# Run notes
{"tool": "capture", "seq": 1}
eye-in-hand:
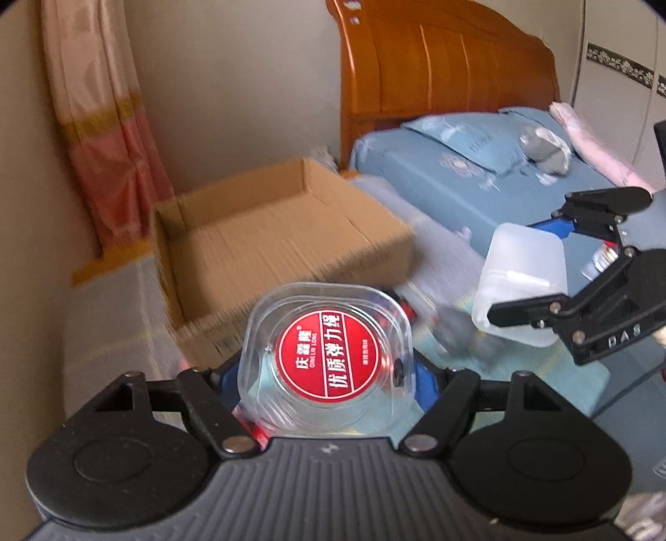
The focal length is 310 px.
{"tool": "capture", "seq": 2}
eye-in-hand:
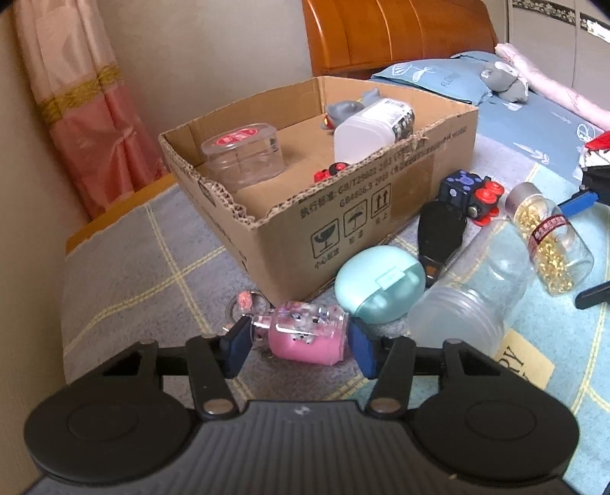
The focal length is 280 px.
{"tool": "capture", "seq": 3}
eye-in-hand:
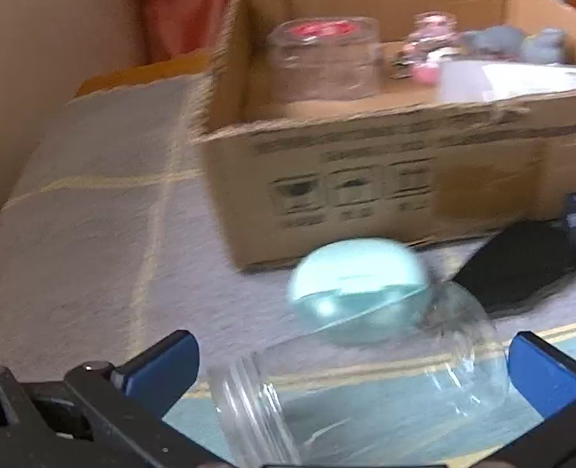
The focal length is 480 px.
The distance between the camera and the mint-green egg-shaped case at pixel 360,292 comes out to 18.8 centimeters.
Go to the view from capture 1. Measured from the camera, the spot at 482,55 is 105.4 centimeters away.
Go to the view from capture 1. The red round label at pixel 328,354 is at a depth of 12.1 centimeters.
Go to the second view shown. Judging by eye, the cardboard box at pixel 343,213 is 15.4 centimeters from the camera.
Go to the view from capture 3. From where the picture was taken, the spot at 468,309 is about 18.8 centimeters away.
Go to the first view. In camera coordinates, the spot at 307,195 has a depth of 48.4 centimeters.
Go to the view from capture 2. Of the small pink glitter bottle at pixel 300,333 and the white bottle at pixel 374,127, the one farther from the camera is the white bottle.
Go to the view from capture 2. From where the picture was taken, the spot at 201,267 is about 21.7 centimeters away.
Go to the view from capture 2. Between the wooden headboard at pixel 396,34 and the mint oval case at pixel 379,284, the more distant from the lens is the wooden headboard.
